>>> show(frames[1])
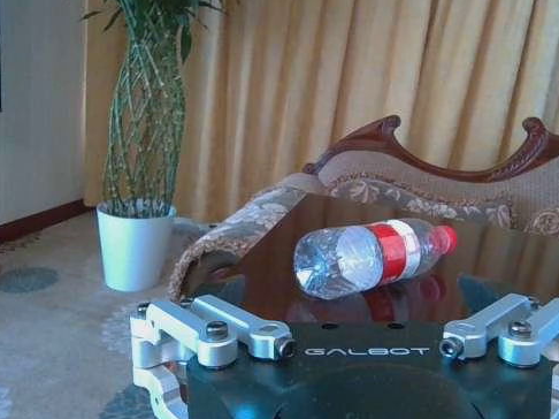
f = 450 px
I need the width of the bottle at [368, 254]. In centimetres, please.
6.0 cm
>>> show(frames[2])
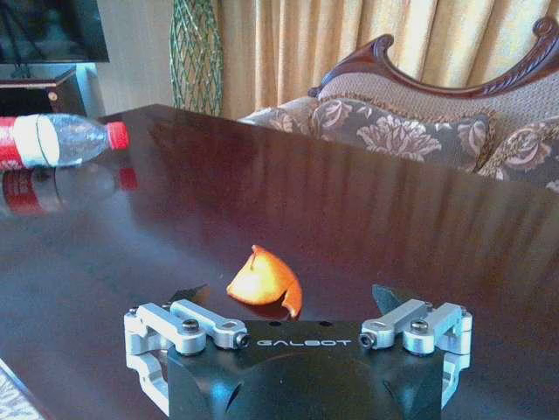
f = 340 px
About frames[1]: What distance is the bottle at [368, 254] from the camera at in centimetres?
Estimated at 41.8 cm.
